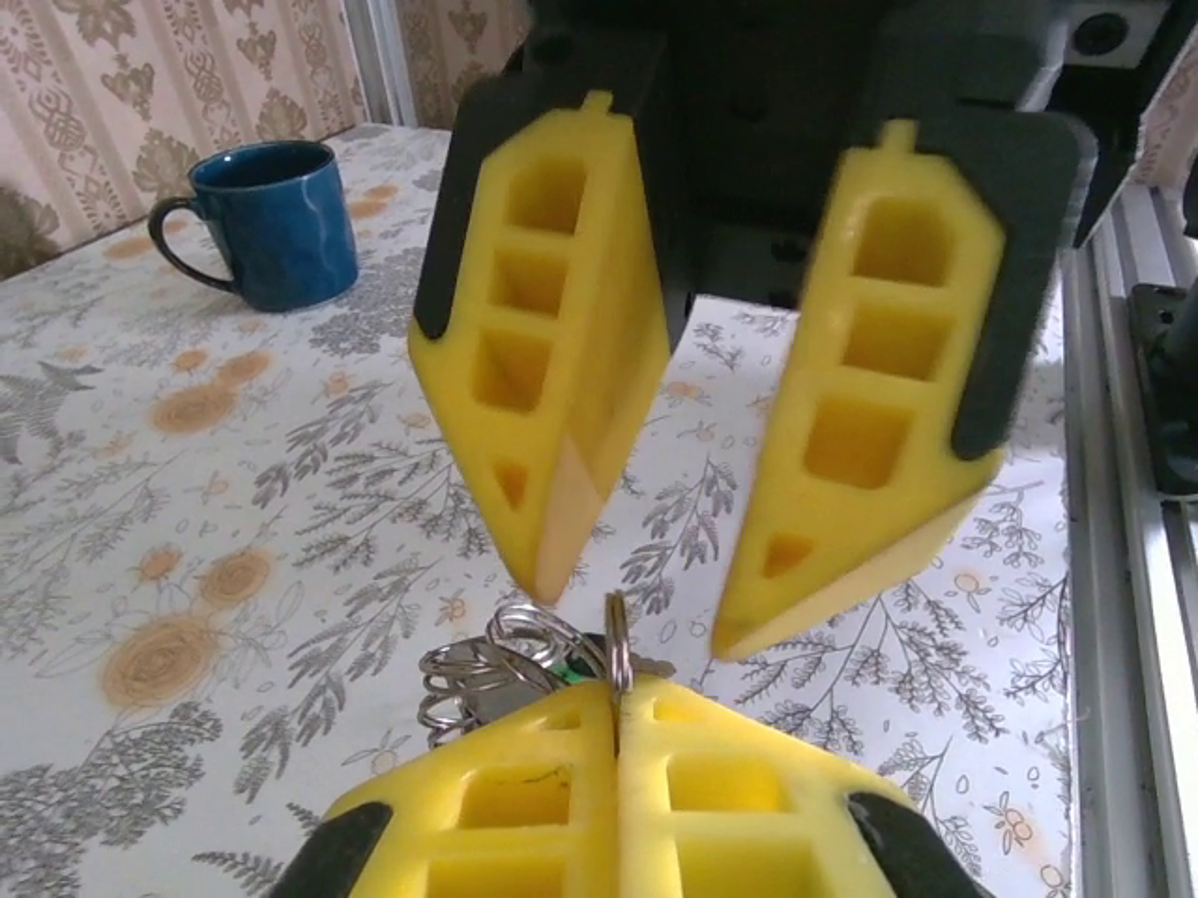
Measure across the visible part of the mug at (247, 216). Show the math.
Actual span ≈ 11.2 cm
Endpoints: (233, 148), (267, 311)
Span in pixels = √((267 - 233)² + (311 - 148)²) = 167 px
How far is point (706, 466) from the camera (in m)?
0.348
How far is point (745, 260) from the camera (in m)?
0.141
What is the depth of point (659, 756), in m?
0.071
